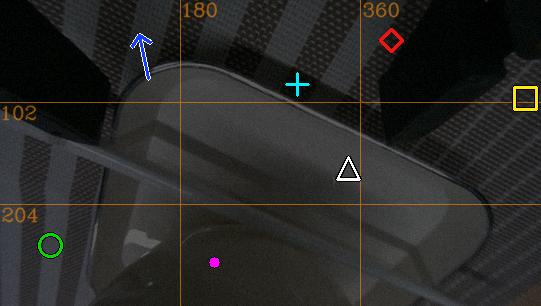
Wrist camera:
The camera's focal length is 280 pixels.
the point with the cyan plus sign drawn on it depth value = 10.4cm
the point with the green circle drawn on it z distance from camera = 15.6cm
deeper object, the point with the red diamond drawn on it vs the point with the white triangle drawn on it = the point with the white triangle drawn on it
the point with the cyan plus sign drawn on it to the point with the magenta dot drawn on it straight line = 6.8cm
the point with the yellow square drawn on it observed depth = 10.2cm
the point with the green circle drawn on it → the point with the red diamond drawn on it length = 19.9cm
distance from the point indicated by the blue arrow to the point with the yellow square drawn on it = 14.2cm
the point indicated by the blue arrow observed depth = 9.8cm
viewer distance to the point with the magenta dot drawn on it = 8.8cm
